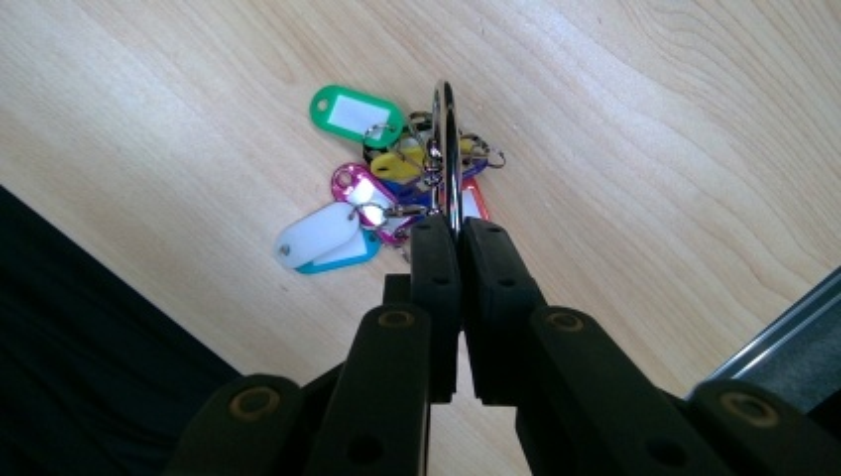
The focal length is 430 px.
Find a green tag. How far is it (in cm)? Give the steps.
Location: (348, 114)
Edges: (311, 101), (402, 131)
Span in the image = sqrt((402 - 311)**2 + (131 - 101)**2) = 96 px
Actual span ~ 4.5 cm
Depth = focal length * actual span / span in the image = 430 * 4.5 / 96 = 20.2 cm
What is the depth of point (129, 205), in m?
0.21
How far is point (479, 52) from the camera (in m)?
0.21
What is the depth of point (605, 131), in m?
0.22
